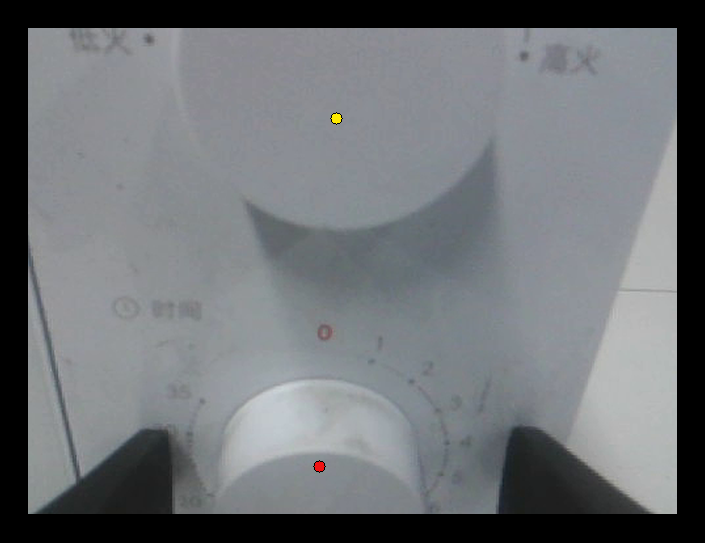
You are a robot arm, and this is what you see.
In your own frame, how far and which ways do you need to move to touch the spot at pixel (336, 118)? left by 0.00 m; up by 0.06 m; back by 0.02 m
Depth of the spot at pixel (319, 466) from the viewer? 0.11 m
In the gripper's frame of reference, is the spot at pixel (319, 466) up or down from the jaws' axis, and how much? up by 0.01 m
